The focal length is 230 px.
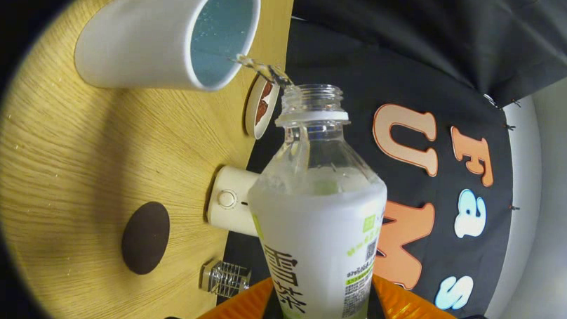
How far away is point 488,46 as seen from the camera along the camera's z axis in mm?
724

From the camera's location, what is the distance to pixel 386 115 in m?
0.836

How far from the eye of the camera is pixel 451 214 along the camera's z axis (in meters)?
0.718

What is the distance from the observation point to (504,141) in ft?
3.166

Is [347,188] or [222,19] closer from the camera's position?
[347,188]

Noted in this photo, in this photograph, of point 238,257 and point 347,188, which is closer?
point 347,188

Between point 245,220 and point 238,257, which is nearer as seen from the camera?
point 245,220

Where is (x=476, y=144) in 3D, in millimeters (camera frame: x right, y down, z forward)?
(974, -120, 881)

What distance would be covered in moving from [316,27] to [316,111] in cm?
113.5

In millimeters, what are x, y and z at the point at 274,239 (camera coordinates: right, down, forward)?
(-4, 34, 83)

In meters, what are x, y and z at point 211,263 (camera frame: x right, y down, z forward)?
(-0.172, 0.258, 0.449)

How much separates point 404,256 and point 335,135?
776 mm

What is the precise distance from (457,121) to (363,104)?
22.03 inches

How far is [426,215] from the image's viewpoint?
701 mm

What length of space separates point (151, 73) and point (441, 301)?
109.3 centimetres

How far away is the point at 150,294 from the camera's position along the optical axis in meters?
0.227

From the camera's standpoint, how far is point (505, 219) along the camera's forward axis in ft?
2.535

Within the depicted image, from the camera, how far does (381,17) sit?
81.0 cm

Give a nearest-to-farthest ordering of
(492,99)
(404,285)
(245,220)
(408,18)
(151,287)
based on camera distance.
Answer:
(151,287) → (245,220) → (404,285) → (408,18) → (492,99)

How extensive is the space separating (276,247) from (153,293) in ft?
0.985

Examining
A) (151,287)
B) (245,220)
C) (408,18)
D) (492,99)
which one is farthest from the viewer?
(492,99)

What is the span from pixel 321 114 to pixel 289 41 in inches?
39.85

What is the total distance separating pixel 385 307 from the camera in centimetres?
8.1
